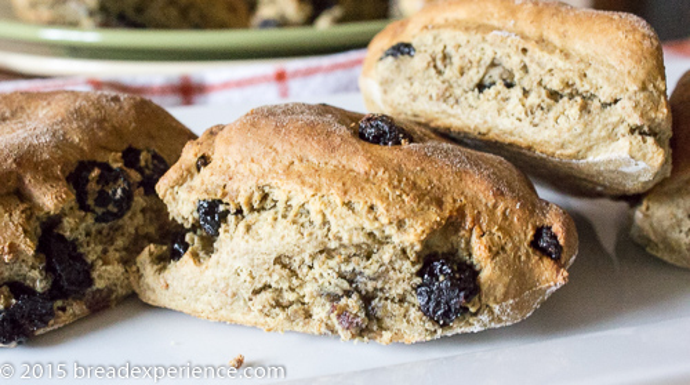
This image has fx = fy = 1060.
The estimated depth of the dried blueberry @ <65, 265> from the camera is 22.6 cm.
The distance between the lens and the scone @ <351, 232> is 21.1 cm.
